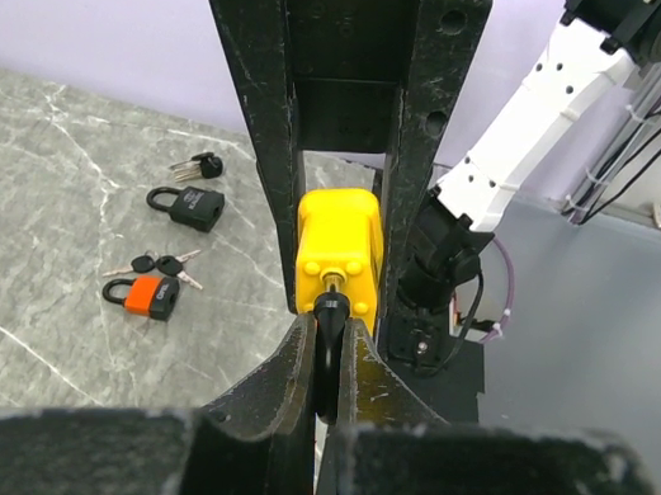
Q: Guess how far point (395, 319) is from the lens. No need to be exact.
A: About 22 inches.
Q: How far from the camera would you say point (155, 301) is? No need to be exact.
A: Estimated at 20 inches.
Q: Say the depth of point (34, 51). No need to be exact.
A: About 31 inches from the camera.
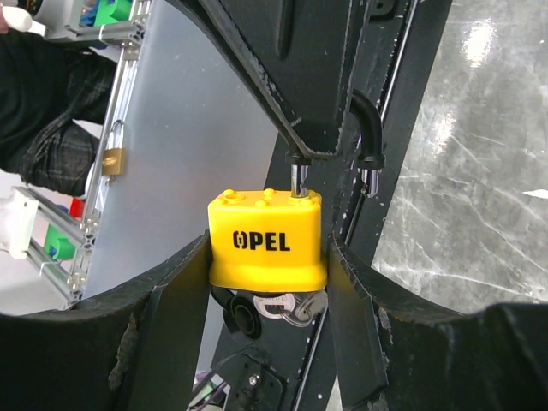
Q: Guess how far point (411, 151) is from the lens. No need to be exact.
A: About 13 inches.
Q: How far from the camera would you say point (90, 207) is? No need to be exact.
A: Estimated at 27 inches.
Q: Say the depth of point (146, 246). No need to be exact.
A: About 22 inches from the camera.
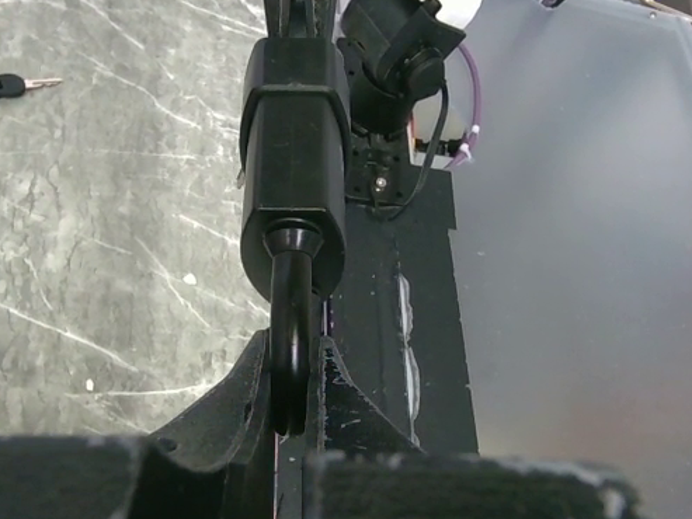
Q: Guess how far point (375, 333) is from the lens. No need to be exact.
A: About 18 inches.
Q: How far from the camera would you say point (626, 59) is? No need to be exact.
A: Estimated at 28 inches.
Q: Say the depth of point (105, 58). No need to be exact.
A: About 20 inches from the camera.
